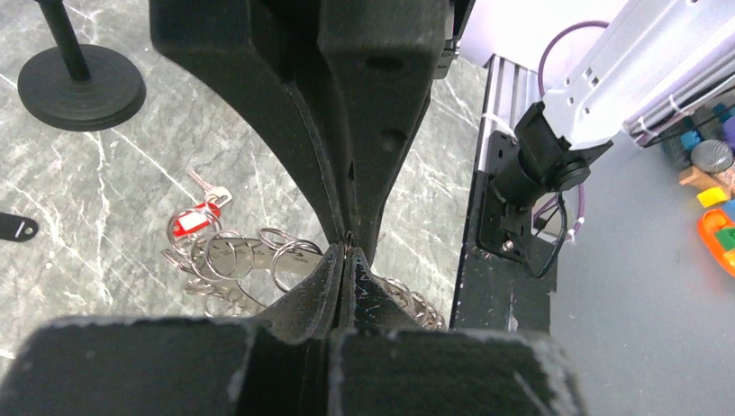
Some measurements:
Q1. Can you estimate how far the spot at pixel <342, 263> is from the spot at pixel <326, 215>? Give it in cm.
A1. roughly 2.0 cm

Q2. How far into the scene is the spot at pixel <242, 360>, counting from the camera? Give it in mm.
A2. The spot at pixel <242, 360> sits about 34 mm away.

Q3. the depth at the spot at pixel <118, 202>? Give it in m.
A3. The depth is 0.362 m.

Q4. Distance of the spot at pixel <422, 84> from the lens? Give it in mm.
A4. 72 mm from the camera.

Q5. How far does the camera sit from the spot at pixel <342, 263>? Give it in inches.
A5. 4.8 in, roughly.

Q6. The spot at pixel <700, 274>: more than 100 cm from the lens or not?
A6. No

